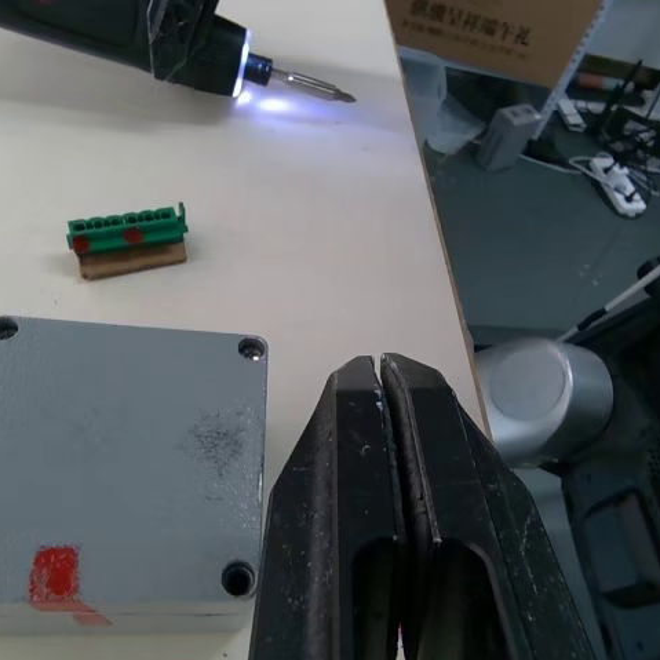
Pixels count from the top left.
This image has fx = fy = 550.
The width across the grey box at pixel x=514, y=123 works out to 0.11 m.
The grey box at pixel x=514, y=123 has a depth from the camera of 1.33 m.
